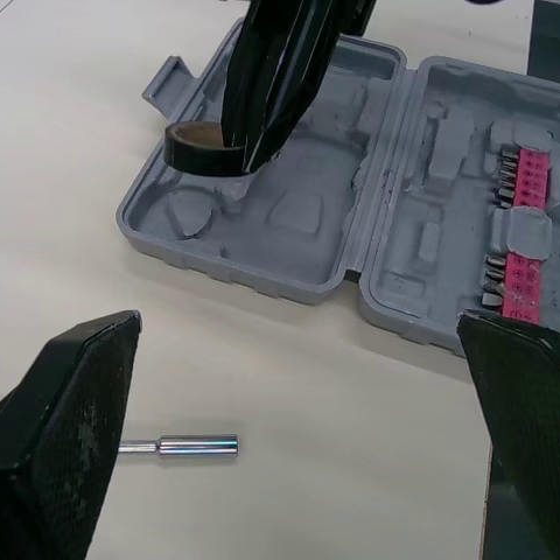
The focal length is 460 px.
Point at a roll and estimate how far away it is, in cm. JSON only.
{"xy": [195, 151], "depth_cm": 18.0}
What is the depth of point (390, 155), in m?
0.257
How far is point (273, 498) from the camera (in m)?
0.189
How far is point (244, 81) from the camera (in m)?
0.183
